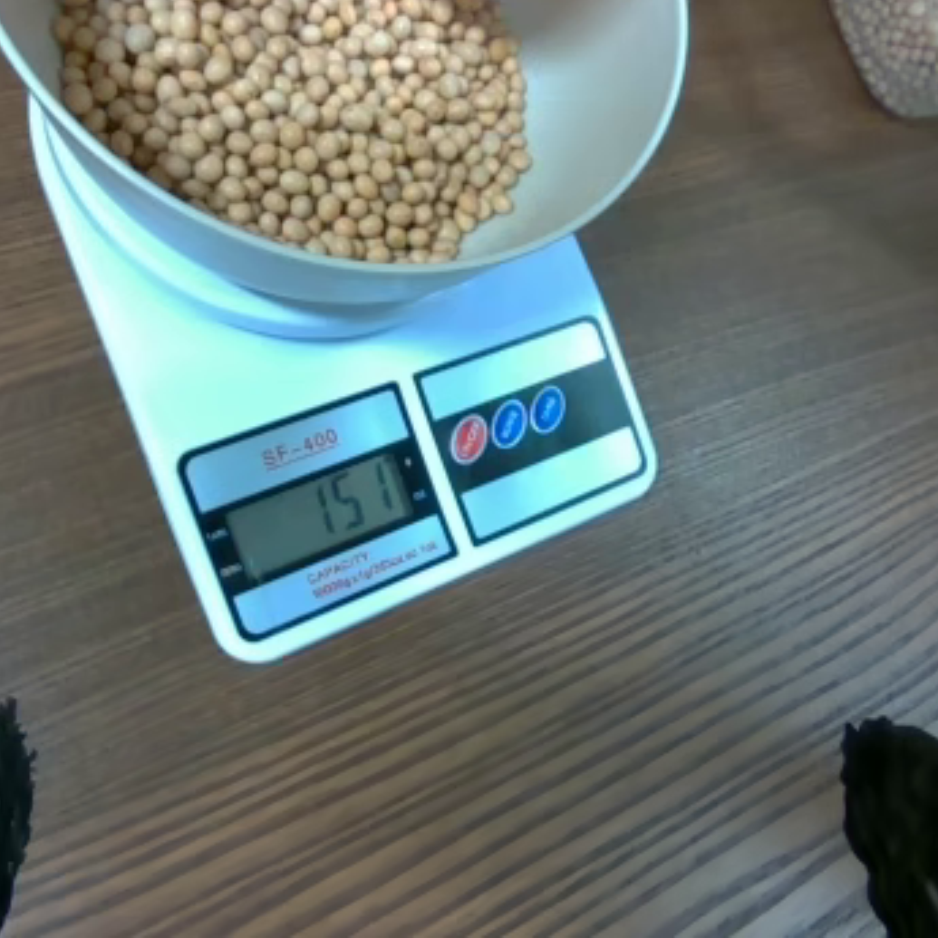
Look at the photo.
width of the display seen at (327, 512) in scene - 2 centimetres
